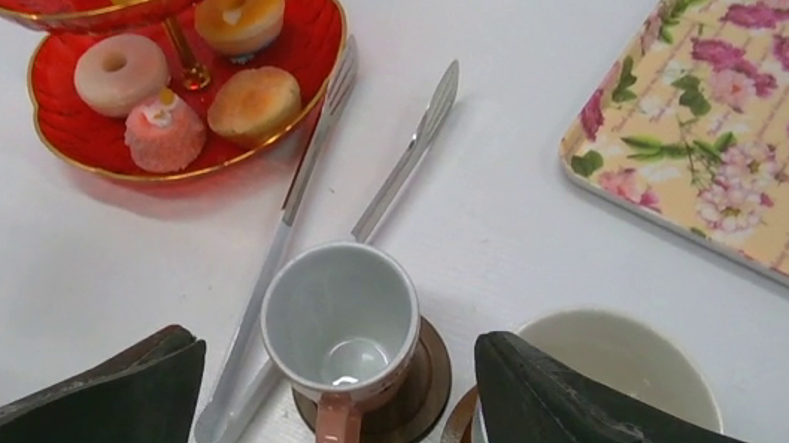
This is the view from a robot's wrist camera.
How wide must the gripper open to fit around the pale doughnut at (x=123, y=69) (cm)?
6.6 cm.
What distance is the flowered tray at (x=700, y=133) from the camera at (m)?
0.378 m.
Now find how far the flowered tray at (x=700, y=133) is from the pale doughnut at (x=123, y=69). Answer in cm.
40.0 cm.
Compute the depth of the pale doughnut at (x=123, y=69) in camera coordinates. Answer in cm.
42.4 cm.
